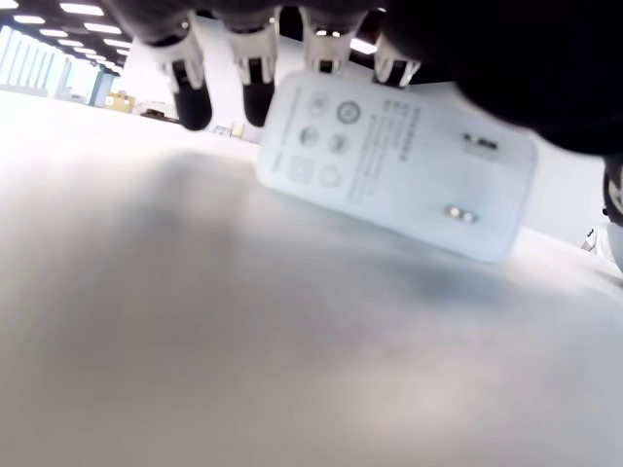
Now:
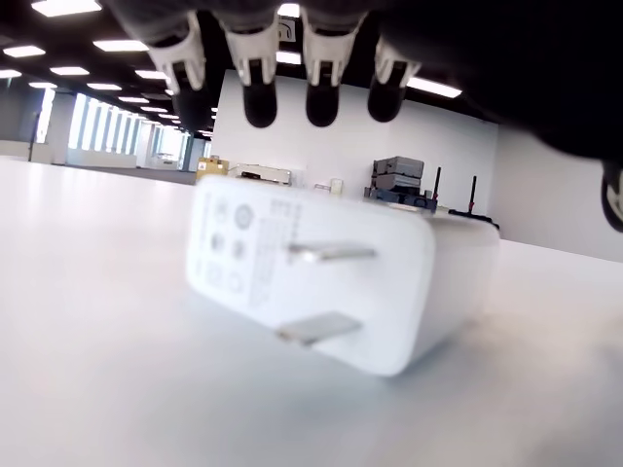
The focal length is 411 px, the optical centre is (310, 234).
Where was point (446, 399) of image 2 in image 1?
[529, 286]
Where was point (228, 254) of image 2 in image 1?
[323, 148]
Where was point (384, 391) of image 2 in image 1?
[491, 276]
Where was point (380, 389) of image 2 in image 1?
[488, 274]
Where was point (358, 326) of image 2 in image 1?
[476, 217]
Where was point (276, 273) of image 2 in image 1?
[387, 168]
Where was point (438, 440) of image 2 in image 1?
[553, 308]
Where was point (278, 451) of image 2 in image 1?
[489, 312]
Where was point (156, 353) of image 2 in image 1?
[300, 239]
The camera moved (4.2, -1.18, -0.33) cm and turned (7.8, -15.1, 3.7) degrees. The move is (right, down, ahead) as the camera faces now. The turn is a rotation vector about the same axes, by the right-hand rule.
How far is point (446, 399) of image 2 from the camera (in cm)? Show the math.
Match in image 1: (529, 286)
Lens distortion: too large to triangulate
Depth ≈ 6.3 cm
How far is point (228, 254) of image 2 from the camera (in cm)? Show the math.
Match in image 1: (323, 148)
Lens distortion: small
Corrected for the turn = (323, 148) rotated by (-7.8, 15.1, -3.7) degrees = (430, 199)
Parallax in x = 430 - 228 = 202 px
Pixels from centre = 430 - 310 = 120 px
Depth = (focal length × move right - pixels from centre × move ahead) / parallax = (411 × 4.2 - 120 × (-0.33)) / 202 = (1726.2 - (-39.6)) / 202 = 1765.8 / 202 = 8.7 cm
